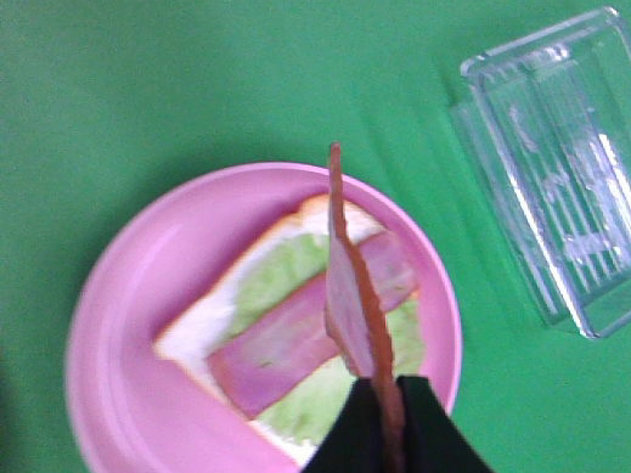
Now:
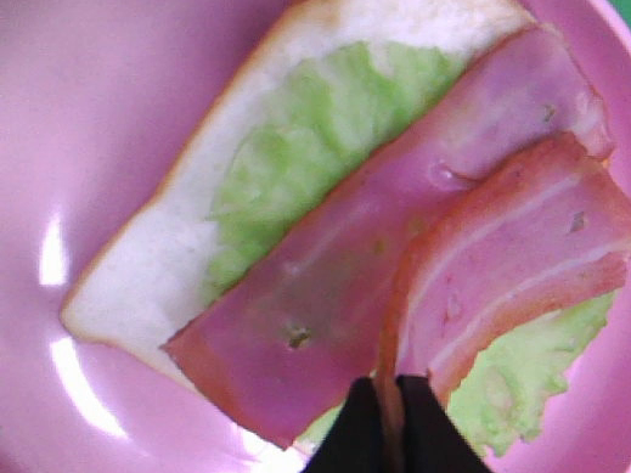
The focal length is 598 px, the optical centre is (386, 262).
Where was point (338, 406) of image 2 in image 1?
[284, 400]
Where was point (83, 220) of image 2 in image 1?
[162, 305]
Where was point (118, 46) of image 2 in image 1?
[196, 227]
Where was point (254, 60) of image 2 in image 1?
[261, 237]
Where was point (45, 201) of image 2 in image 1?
[147, 294]
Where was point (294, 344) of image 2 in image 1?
[264, 366]
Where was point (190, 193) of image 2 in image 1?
[225, 292]
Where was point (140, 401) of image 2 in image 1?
[172, 405]
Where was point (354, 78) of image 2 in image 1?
[304, 247]
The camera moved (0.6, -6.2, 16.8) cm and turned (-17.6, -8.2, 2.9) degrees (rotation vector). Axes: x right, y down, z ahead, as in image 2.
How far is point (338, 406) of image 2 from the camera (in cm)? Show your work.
In image 1: (284, 400)
Lens distortion: small
With the camera's turn undone = (284, 400) rotated by (17.6, 8.2, -2.9) degrees = (375, 216)
Parallax in y = 216 - 406 = -190 px
Pixels from centre = 216 - 262 = -46 px
Depth = (focal length * move down - pixels from centre * move ahead) / parallax = (598 * (-6.2) - (-46) * 16.8) / (-190) = (-3707.6 - (-772.8)) / (-190) = -2934.8 / (-190) = 15.4 cm
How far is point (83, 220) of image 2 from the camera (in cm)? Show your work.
In image 1: (162, 305)
Lens distortion: small
With the camera's turn undone = (162, 305) rotated by (17.6, 8.2, -2.9) degrees = (250, 130)
Parallax in x = 250 - 83 = 167 px
Pixels from centre = 250 - 386 = -136 px
Depth = (focal length * move right - pixels from centre * move ahead) / parallax = (598 * 0.6 - (-136) * 16.8) / 167 = (358.8 - (-2284.8)) / 167 = 2643.6 / 167 = 15.8 cm
